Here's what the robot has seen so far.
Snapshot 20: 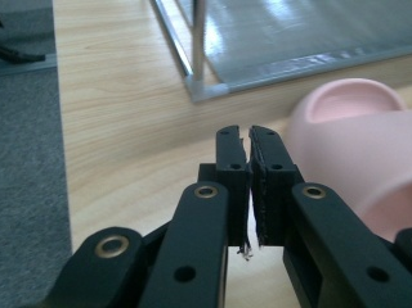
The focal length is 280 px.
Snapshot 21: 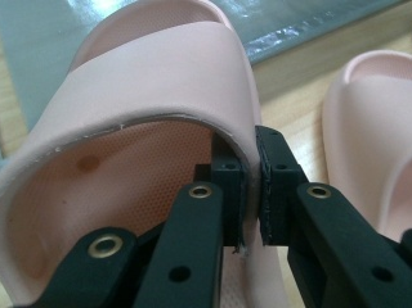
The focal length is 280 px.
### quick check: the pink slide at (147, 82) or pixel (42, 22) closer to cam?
The pink slide at (147, 82) is the nearer one.

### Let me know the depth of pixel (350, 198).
Roughly 0.160m.

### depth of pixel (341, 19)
It's roughly 0.280m from the lens.

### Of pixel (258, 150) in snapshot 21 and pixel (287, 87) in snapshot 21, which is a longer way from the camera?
Looks like pixel (287, 87) in snapshot 21.

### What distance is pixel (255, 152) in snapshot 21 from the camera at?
0.093m.

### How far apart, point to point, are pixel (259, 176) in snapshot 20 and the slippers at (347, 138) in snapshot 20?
My estimate is 0.118m.

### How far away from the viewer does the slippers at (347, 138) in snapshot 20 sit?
I'd estimate 0.171m.

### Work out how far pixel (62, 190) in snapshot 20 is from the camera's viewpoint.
0.940m or so.

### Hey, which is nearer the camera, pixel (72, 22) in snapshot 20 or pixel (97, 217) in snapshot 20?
Pixel (97, 217) in snapshot 20 is the nearer one.

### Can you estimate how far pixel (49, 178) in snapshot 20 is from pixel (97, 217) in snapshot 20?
It comes to 0.879m.

